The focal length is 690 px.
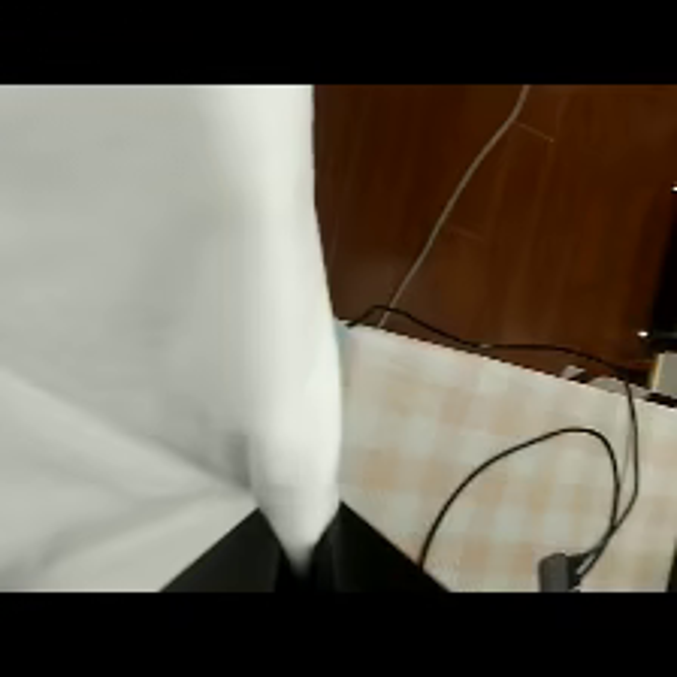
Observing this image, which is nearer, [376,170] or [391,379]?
[391,379]

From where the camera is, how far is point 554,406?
714mm

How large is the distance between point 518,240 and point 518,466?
4.406ft

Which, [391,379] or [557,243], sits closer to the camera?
[391,379]

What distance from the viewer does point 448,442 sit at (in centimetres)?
64.4

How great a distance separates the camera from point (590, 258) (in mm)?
2042

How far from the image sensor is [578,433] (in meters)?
0.74

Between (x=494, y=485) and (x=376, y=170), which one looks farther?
(x=376, y=170)

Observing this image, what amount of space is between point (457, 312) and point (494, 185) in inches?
14.10

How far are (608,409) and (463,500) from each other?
0.23 meters

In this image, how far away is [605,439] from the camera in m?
0.76

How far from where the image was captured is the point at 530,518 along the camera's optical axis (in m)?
0.71

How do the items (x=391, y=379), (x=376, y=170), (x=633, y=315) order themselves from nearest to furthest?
1. (x=391, y=379)
2. (x=376, y=170)
3. (x=633, y=315)

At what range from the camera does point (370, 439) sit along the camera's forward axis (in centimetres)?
59.6

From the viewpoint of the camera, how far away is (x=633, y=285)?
2.15 m

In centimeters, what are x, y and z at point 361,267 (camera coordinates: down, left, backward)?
(-26.1, -16.0, -164.6)

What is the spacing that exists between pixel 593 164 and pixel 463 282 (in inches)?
24.05

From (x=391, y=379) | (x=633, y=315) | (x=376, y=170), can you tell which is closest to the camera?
(x=391, y=379)

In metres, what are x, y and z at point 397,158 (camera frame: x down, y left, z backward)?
(-0.530, -0.252, -1.681)

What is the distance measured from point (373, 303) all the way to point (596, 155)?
0.91m

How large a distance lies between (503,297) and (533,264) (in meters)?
0.15

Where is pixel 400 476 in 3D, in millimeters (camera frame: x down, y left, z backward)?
(88, -95, -616)

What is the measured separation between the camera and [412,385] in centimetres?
61.8
